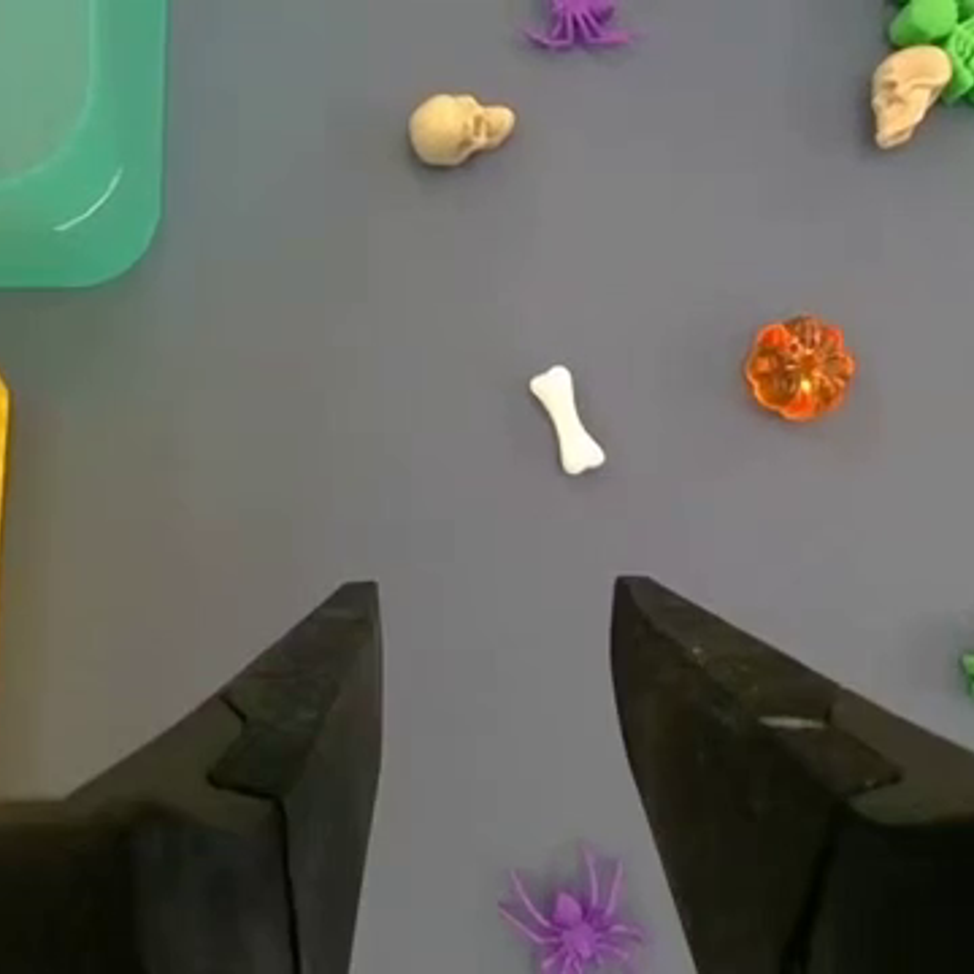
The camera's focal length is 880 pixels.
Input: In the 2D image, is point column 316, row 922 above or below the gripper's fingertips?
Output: In the 2D image, point column 316, row 922 is below the gripper's fingertips.
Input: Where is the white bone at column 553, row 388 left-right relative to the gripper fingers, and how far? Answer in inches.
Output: Probably 0.9 in to the right.
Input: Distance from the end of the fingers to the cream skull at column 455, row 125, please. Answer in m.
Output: approx 0.139 m
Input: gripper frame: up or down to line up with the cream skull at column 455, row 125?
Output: Move the gripper up.
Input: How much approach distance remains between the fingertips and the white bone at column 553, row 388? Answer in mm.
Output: Approx. 104 mm.
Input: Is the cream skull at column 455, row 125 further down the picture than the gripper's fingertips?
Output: No.
